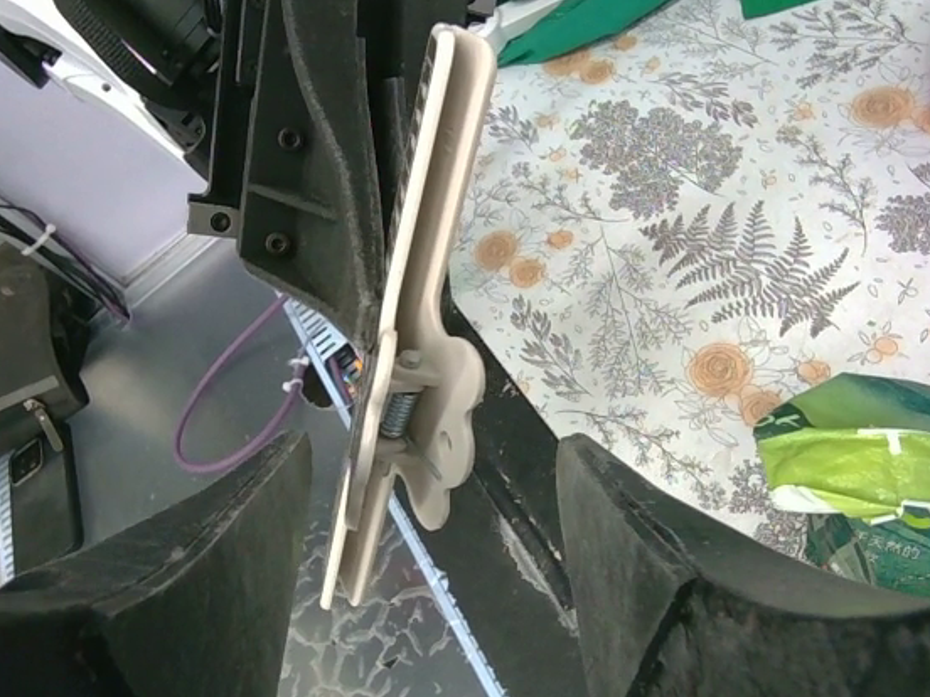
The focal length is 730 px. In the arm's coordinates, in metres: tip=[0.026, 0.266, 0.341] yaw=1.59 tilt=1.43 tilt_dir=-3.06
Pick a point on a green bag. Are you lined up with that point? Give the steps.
Green bag: pixel (883, 446)
Spot straight below the gripper: (435, 453)
Gap right in the picture ≈ 0.103 m
Gap up in the picture ≈ 0.044 m
Picture right, in the arm's axes = (cos(yaw), sin(yaw)) = (cos(1.59), sin(1.59)) = (-0.019, 1.000)
Picture up, in the arm's axes = (-sin(yaw), cos(yaw)) = (-1.000, -0.019)
Move = gap right × picture right + gap up × picture up = 0.103 × (-0.019, 1.000) + 0.044 × (-1.000, -0.019) = (-0.046, 0.102) m
Goal = tip + move = (0.026, 0.266) + (-0.046, 0.102) = (-0.020, 0.368) m
Distance to move = √((-0.046)² + 0.102²) = 0.112 m
Lined up (within 0.02 m)? 0.112 ≥ 0.02, so no
